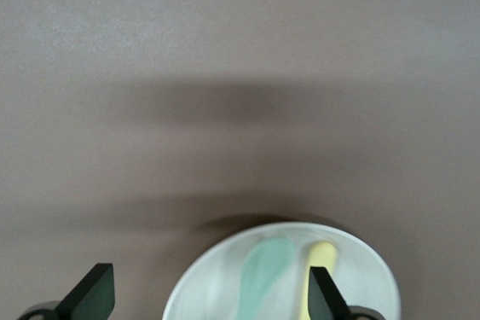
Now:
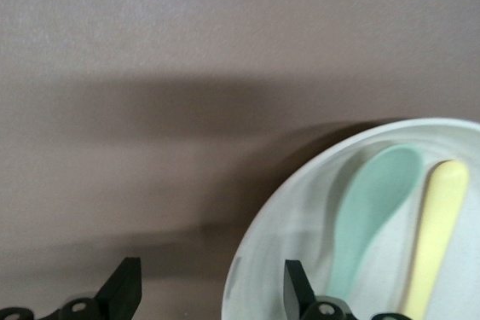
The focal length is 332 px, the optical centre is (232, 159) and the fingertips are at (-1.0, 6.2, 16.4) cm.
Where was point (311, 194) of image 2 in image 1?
[228, 259]
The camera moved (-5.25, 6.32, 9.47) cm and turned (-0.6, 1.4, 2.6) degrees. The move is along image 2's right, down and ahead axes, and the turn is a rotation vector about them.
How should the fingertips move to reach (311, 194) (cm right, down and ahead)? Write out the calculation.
Match in image 1: (228, 259)
Lens distortion: small
With the camera's turn undone = (228, 259) rotated by (0.6, -1.4, -2.6) degrees = (224, 256)
Shift in x = 224 − 311 = -87 px
Pixels from centre = 224 − 232 = -8 px
Depth = (focal length × move right − pixels from centre × move ahead) / shift = (332 × (-5.25) − (-8) × 9.47) / (-87) = (-1743 − (-75.76)) / (-87) = -1667.24 / (-87) = 19.2 cm
Right of the camera = (x − centre x) × depth / focal length = (311 − 232) × 19.2 / 332 = 4.6 cm
Down from the camera = (y − centre y) × depth / focal length = (194 − 159) × 19.2 / 332 = 2.0 cm
Offset = (right, down, depth) − fingertips = (4.6, 2.0, 19.2) − (-1.0, 6.2, 16.4) = (5.6, -4.2, 2.8) cm
Between the fingers? no
